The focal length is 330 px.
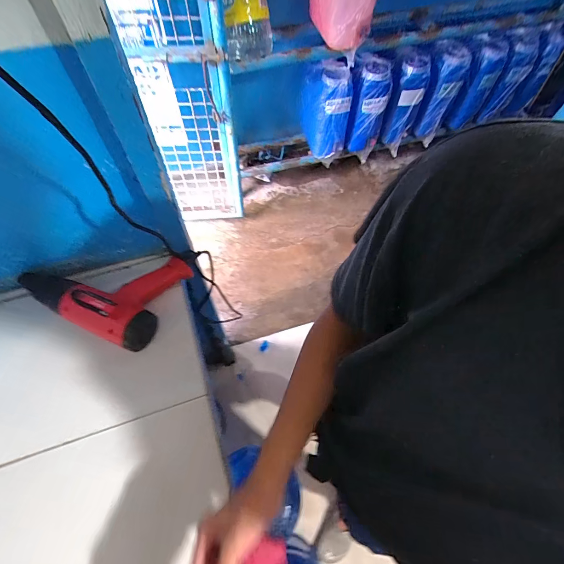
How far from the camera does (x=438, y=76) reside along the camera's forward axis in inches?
57.43

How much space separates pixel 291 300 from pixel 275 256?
0.811ft

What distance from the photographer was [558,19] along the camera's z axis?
4.711 ft

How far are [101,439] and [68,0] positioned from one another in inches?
21.54

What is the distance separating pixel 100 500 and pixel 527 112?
1322 mm

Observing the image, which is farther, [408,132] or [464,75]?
[408,132]

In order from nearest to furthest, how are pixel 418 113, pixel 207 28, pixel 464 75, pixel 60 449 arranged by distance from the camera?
pixel 60 449 < pixel 207 28 < pixel 464 75 < pixel 418 113

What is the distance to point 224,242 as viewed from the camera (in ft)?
5.646

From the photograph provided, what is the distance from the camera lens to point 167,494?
18.87 inches

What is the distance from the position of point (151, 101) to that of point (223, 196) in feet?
1.714

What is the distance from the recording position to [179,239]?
0.638 meters

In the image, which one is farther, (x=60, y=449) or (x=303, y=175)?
(x=303, y=175)

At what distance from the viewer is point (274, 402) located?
4.328 ft

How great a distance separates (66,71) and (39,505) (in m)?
0.579

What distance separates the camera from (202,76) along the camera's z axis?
1091mm

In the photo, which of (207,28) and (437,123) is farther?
(437,123)

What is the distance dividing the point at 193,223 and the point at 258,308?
0.580 meters

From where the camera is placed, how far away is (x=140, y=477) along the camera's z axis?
1.570 ft

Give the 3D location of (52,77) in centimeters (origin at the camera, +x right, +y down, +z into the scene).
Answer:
(-25.7, -22.9, 37.0)

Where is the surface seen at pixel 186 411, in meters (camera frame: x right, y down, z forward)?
(-0.154, 0.210, 0.533)

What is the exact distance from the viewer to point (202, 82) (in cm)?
110.9

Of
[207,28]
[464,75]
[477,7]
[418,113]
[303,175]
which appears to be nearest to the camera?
[207,28]

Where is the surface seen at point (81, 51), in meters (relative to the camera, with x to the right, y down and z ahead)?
(-0.204, -0.235, 0.337)
